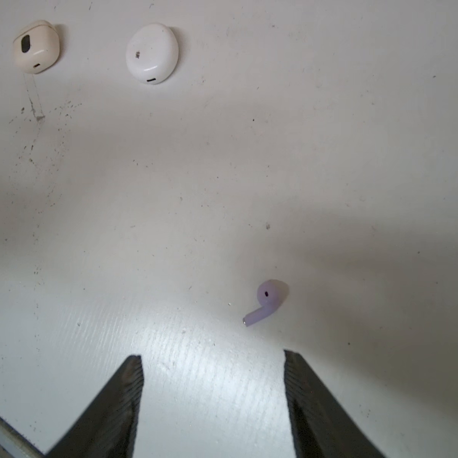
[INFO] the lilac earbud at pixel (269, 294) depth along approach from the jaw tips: 76 millimetres
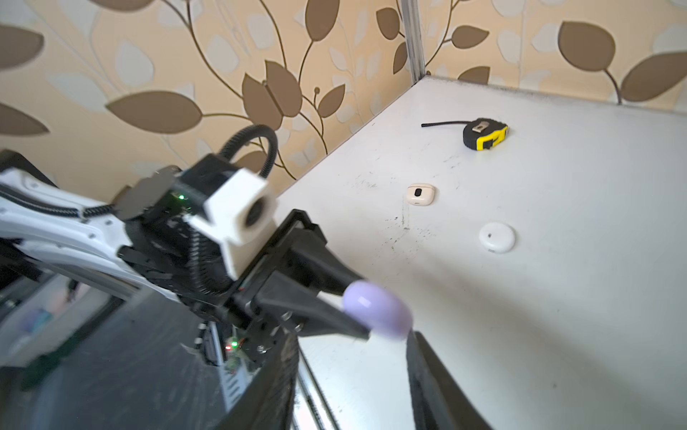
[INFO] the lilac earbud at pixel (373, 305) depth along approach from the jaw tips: 54 millimetres
